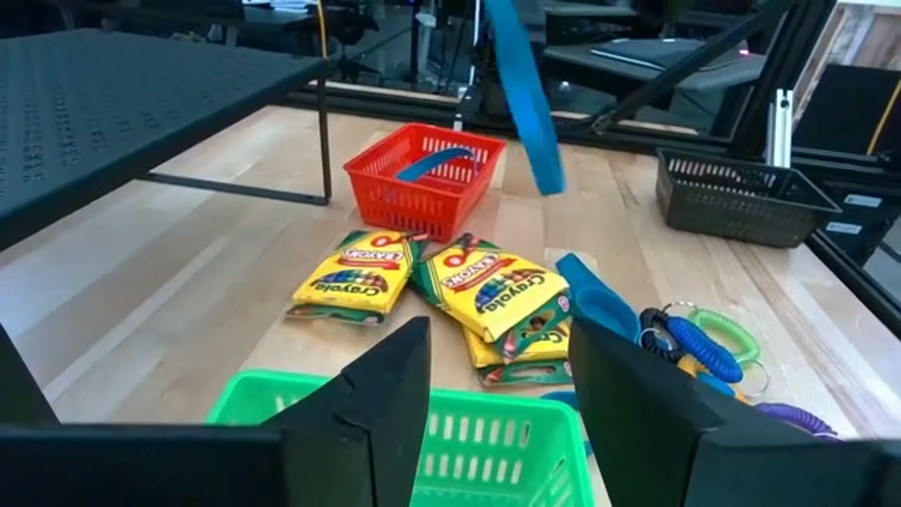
Please estimate the fingertips' distance from the red tray at pixel (430, 162). Use cm.
Answer:
roughly 37.7 cm
